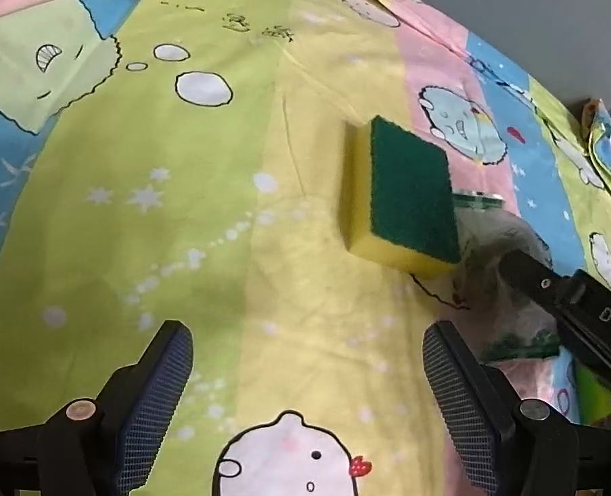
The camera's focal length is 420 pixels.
| line length the cartoon sheet @ (x=44, y=196) to the spot at (x=266, y=445) | 0.148 m |
| the spot at (x=401, y=457)/the spot at (x=254, y=57) closer to camera | the spot at (x=401, y=457) |
